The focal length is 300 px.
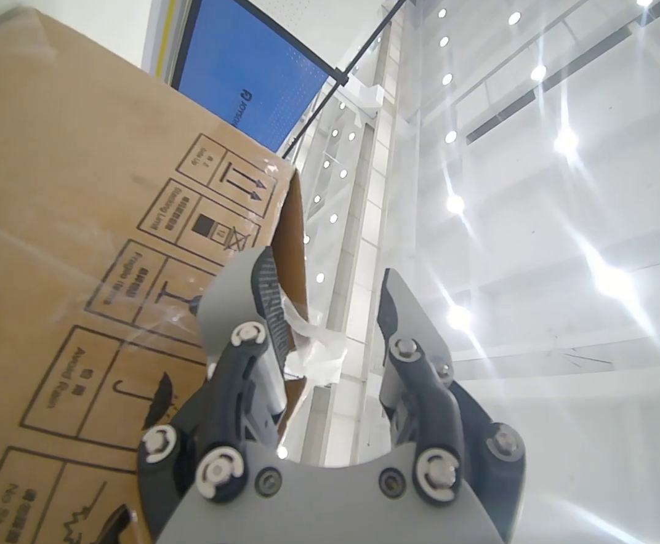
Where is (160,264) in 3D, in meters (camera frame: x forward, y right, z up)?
(0.131, -0.076, 0.003)

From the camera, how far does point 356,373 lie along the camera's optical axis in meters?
5.808

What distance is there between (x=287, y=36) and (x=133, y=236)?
2.366 meters

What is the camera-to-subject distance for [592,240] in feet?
10.524

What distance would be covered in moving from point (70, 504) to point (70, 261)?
0.273 feet

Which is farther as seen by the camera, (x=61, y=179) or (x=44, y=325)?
(x=61, y=179)

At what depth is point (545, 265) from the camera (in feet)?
11.715

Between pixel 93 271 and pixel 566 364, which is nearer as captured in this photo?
pixel 93 271

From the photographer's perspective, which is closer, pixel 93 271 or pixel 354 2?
pixel 93 271

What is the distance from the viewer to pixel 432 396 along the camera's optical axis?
0.240 feet

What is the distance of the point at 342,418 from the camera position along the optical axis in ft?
17.909

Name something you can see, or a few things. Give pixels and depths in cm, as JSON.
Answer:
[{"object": "printed panel", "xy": [103, 294], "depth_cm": 11.2}]

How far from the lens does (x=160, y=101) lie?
0.540ft

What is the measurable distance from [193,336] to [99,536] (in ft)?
0.231

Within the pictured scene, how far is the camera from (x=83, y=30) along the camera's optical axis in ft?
0.602

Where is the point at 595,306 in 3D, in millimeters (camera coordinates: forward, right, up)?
(3067, 2901, -376)

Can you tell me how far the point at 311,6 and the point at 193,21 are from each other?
0.823 metres

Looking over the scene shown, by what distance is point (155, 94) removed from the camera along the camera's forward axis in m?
0.164
